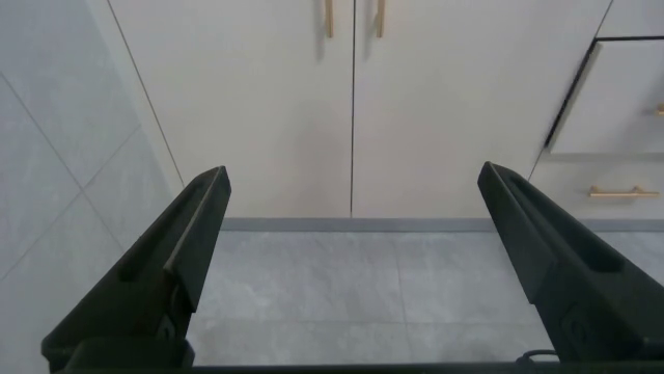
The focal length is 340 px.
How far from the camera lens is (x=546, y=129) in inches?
25.54

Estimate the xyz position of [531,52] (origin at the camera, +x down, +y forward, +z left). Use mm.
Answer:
(-231, 549, -334)

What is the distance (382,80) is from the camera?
1.934 feet

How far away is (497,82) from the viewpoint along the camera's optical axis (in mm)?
586

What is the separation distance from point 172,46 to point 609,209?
1.014 m

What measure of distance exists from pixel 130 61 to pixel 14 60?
0.191m

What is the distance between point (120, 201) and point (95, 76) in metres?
0.213

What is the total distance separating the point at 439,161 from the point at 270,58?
0.399 meters

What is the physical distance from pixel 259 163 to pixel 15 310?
0.448 meters

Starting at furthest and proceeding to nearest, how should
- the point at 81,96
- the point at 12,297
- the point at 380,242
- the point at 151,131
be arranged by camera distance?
the point at 380,242
the point at 151,131
the point at 81,96
the point at 12,297

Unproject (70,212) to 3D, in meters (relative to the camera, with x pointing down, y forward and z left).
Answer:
(0.031, 0.481, 0.381)

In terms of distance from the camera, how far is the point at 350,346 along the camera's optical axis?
706 millimetres

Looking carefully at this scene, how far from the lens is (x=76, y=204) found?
494mm

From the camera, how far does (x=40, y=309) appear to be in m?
0.432

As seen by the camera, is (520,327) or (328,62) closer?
(328,62)

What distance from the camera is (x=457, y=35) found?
21.02 inches

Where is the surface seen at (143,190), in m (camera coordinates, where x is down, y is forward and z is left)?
(-0.001, 0.668, 0.377)

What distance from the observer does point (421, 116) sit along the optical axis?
0.638 meters

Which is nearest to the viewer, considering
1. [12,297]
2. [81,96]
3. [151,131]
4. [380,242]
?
[12,297]

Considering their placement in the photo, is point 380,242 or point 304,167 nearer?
point 304,167

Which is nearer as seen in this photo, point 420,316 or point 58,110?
point 58,110

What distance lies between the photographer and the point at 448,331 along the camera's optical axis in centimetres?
72.6

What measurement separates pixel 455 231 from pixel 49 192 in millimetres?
889
